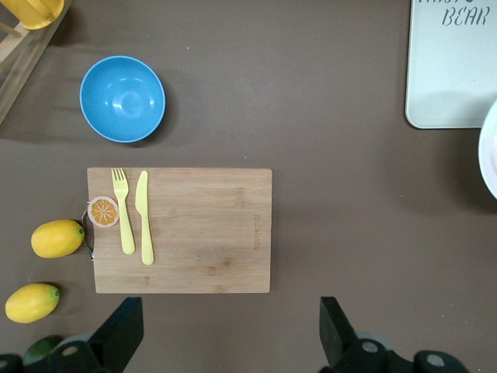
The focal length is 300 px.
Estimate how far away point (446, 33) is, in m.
0.535
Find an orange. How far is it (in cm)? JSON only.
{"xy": [102, 207], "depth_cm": 54.0}
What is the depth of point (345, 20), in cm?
52.6
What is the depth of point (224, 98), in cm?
53.7
